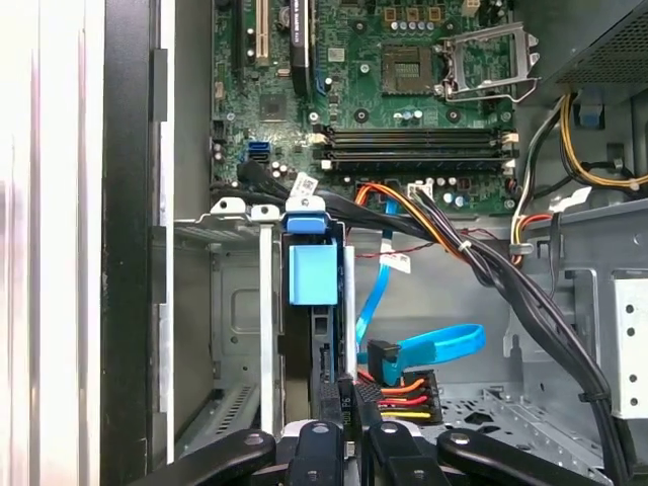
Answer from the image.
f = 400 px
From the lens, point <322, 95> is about 32 centimeters away.
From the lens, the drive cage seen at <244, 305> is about 33 centimeters away.
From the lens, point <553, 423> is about 27 centimeters away.
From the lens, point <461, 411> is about 30 centimeters away.
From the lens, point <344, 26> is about 33 centimeters away.
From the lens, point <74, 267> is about 33 centimeters away.
